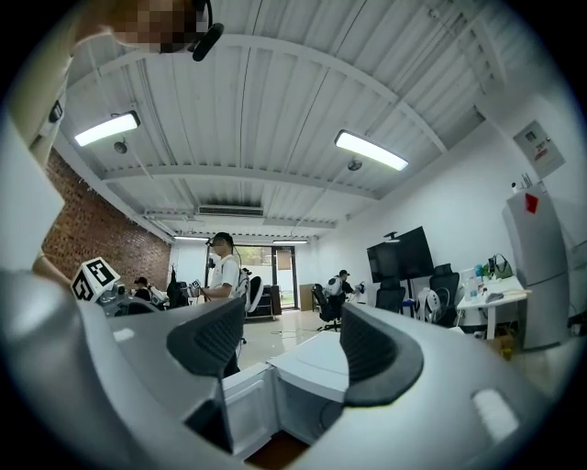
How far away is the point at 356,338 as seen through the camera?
0.202ft

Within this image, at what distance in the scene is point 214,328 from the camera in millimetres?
51

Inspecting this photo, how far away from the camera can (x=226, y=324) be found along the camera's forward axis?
60mm

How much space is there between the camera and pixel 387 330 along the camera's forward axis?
0.147 ft

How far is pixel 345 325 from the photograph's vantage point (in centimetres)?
7.5

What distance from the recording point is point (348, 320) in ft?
0.241

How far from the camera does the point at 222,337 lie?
5.6 cm

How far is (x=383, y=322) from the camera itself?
5.1 centimetres
